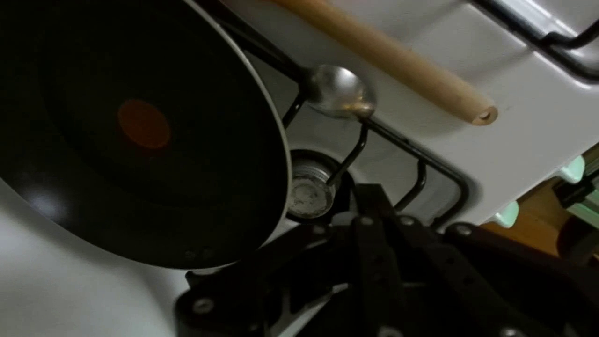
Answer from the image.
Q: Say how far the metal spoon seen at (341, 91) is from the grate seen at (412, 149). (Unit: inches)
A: 3.0
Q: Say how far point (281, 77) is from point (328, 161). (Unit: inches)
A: 3.8
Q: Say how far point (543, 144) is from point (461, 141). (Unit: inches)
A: 2.2
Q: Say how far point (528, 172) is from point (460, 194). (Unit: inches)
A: 2.1
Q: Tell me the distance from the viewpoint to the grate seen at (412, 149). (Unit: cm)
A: 27.8
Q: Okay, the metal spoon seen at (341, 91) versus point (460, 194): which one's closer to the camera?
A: metal spoon seen at (341, 91)
